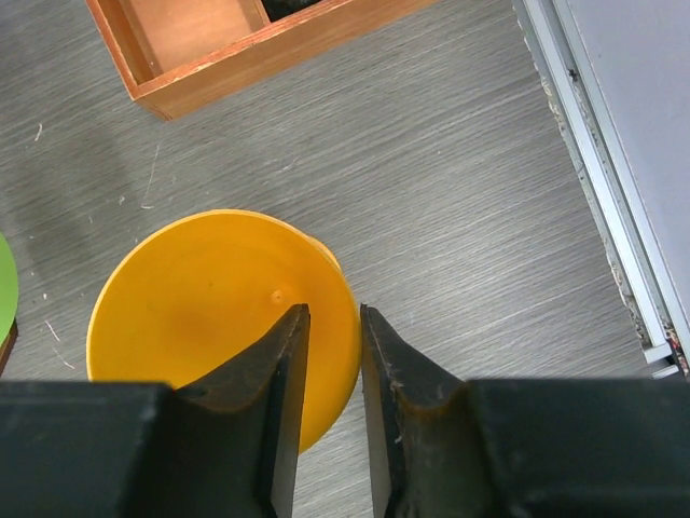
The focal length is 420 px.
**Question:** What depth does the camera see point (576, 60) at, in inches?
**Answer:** 12.3 in.

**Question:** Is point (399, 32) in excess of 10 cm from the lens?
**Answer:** Yes.

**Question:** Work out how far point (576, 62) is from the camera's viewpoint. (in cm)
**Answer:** 31.2 cm.

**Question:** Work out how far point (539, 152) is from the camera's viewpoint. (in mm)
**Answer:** 287 mm.

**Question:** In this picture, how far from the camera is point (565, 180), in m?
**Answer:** 0.288 m.

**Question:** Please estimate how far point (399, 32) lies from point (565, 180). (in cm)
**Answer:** 15.1 cm.

